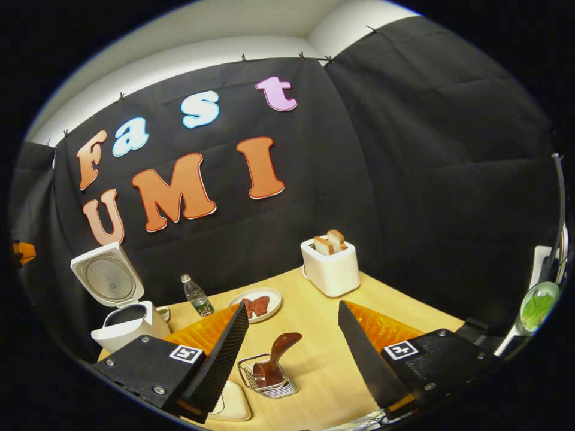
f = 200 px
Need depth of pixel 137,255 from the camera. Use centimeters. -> Around 71.0 centimeters.
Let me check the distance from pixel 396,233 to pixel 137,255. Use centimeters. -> Best guess: 128.7 centimeters.
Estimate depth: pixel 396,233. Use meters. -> 0.857 meters, roughly.
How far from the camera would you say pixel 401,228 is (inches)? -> It's about 32.4 inches away.
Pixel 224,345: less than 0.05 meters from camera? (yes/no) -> No
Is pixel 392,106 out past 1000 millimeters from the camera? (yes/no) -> No
